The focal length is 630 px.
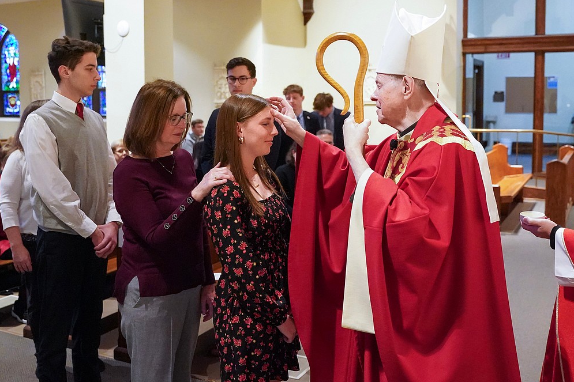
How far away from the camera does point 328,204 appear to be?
2.14 meters

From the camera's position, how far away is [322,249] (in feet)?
6.81

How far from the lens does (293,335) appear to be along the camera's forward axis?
2057mm

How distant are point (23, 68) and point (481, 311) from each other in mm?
12303

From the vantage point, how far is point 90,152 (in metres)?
2.66

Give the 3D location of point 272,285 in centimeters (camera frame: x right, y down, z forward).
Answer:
(-5, 30, 204)

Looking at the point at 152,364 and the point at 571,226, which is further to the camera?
the point at 571,226

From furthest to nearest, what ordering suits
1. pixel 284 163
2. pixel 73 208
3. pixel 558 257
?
pixel 284 163
pixel 73 208
pixel 558 257

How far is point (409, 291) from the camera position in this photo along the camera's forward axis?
1.82m

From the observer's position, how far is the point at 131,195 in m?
2.09

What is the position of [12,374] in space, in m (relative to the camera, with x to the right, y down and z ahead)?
(-1.50, 1.01, 3.45)

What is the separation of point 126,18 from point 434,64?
18.0ft

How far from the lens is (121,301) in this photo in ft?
7.16

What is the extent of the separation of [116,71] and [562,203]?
5217 millimetres

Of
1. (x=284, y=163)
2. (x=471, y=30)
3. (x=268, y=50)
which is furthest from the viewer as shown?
(x=471, y=30)

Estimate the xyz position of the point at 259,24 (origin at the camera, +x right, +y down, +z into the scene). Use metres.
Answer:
(-0.40, -2.40, 9.14)

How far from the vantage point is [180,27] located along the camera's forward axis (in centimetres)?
967

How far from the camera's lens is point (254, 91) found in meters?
9.24

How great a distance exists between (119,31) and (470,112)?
6.84 metres

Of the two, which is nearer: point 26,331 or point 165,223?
point 165,223

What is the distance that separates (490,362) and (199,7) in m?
8.52

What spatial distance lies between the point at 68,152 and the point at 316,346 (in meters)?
1.29

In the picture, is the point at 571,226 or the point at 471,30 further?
the point at 471,30
